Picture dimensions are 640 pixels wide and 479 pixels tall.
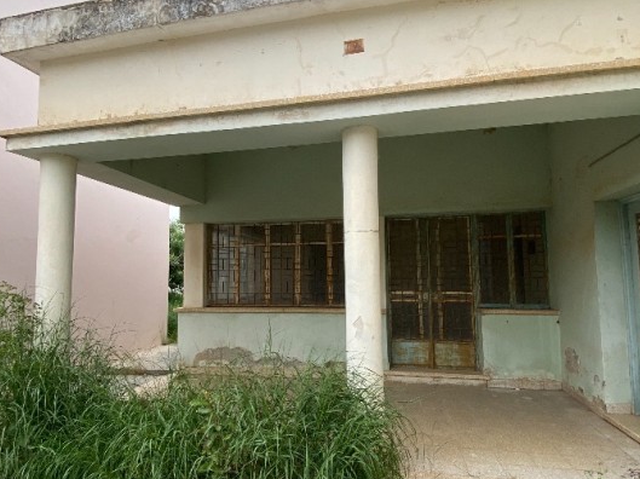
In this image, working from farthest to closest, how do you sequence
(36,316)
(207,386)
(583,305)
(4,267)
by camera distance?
(4,267)
(583,305)
(36,316)
(207,386)

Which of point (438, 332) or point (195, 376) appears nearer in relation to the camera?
point (195, 376)

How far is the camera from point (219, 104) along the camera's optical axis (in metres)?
3.56

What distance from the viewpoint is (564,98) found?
9.64 ft

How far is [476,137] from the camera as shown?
5.85m

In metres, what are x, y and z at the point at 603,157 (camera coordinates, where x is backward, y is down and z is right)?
(-4.18, -0.78, 2.72)

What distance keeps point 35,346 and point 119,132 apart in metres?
1.93

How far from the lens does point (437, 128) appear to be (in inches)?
137

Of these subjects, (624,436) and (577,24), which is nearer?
(577,24)

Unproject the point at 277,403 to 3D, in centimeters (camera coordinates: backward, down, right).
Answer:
(-271, 108, -28)

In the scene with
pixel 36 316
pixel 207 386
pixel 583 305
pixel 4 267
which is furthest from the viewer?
pixel 4 267

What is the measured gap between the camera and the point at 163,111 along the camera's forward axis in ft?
11.9

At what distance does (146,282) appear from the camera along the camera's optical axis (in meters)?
9.24

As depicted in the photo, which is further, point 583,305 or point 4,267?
point 4,267

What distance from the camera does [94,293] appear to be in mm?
7473

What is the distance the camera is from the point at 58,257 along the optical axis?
3.86m

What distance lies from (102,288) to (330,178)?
4.85m

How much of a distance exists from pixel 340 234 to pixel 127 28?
3.77 meters

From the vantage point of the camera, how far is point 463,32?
3186 mm

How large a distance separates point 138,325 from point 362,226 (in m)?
7.33

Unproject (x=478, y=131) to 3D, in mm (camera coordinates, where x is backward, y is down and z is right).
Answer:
(-5826, -1467, 2146)

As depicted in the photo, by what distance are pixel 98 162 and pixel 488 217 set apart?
4.96 metres

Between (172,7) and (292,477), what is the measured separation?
12.2ft
